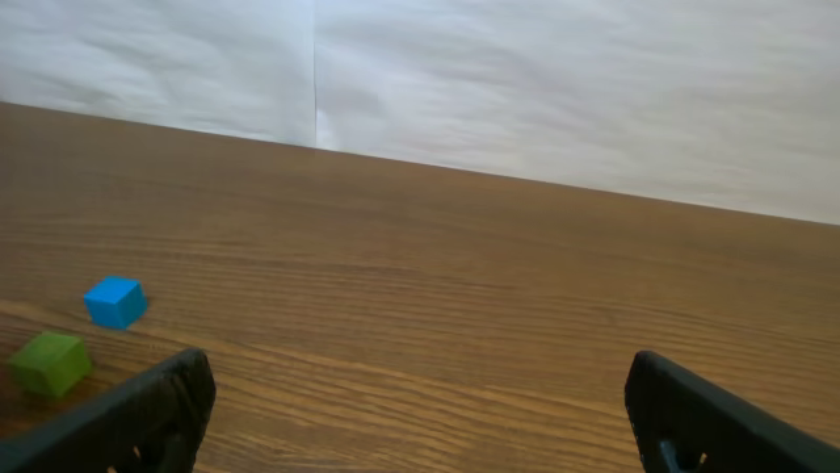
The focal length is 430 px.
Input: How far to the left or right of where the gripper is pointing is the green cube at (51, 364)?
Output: Probably 22.4 centimetres to the left.
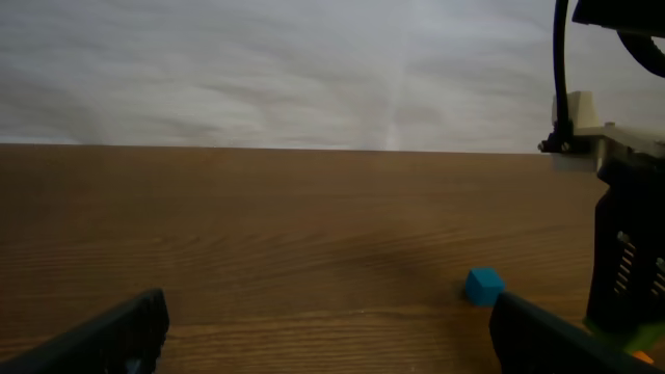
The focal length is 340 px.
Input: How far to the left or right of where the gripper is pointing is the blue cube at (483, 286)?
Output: Probably 14.4 centimetres to the right.
